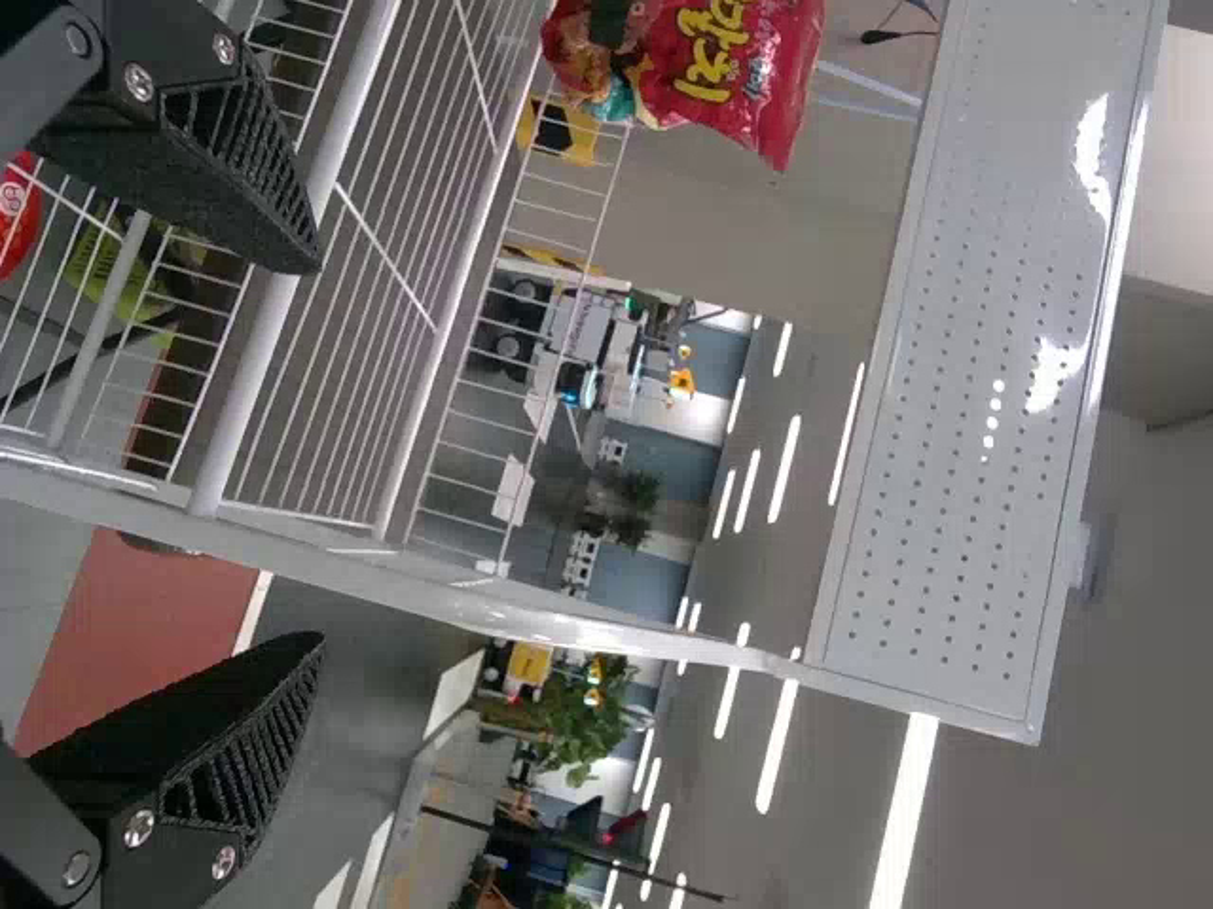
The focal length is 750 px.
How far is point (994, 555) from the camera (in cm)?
58.7
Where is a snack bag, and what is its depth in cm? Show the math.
Position in the image: (726, 67)
Edges: (646, 40), (806, 86)
Span in the image = √((806 − 646)² + (86 − 40)²) = 166 px
Actual span ≈ 12.6 cm
Depth = focal length × actual span ÷ span in the image = 750 × 12.6 ÷ 166 = 56.9 cm
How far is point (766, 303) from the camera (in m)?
2.368
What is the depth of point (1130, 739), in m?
2.162
